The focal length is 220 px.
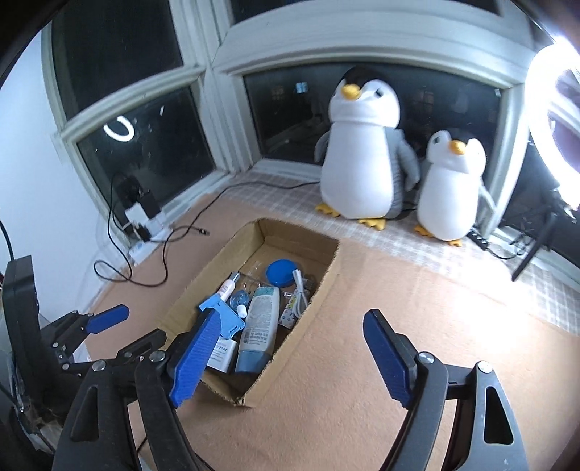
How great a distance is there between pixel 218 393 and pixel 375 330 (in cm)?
18.6

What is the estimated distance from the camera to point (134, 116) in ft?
1.25

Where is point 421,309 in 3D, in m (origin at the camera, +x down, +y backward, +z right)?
(0.086, -0.284, 0.192)

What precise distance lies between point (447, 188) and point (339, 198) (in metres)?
0.21

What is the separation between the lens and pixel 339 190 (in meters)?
0.40

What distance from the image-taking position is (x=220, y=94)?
49.6cm

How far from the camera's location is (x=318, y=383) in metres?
0.24

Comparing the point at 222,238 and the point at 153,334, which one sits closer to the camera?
the point at 153,334

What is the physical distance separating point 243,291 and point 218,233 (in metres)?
0.19

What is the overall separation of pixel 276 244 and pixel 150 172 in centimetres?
42.0

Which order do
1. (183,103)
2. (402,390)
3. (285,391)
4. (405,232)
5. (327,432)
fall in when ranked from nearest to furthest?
(402,390), (327,432), (285,391), (405,232), (183,103)

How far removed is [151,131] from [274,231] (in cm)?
44.6

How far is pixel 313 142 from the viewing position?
53.6 centimetres

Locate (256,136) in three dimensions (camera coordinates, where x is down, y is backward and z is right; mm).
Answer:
(-357, -622, -108)

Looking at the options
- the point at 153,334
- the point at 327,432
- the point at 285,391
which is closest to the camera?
the point at 153,334

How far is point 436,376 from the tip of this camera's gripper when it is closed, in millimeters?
88

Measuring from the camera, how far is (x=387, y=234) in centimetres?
39.9

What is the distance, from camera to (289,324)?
11.48 inches

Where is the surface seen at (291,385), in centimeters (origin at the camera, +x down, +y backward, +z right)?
(16.9, -24.6, 0.0)

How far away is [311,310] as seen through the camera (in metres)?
0.28

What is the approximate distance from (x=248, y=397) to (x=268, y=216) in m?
0.38

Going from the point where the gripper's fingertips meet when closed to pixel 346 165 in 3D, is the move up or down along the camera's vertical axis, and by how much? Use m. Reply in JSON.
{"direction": "up", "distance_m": 0.188}

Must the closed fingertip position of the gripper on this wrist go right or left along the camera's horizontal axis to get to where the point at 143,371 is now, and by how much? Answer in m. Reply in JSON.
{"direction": "left", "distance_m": 0.057}

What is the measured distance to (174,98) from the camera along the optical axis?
1.464 feet

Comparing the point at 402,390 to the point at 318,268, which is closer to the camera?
the point at 402,390

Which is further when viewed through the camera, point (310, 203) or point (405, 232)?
point (310, 203)

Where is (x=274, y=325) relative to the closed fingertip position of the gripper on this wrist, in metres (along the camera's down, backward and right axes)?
(0.060, -0.152, -0.023)
